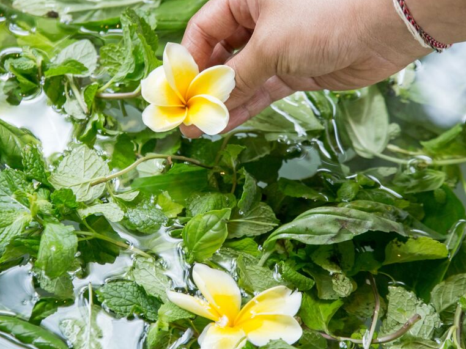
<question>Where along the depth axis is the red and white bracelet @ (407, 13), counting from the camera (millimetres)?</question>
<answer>433 millimetres</answer>
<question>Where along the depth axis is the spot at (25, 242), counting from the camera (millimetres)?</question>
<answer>448 millimetres</answer>
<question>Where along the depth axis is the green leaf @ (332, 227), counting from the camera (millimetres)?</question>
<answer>460 millimetres</answer>
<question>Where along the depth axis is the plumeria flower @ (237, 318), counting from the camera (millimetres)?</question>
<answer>447 millimetres</answer>
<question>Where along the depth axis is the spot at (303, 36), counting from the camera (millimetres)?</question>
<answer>449 millimetres</answer>
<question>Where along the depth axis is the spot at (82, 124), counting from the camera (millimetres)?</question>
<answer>529 millimetres</answer>
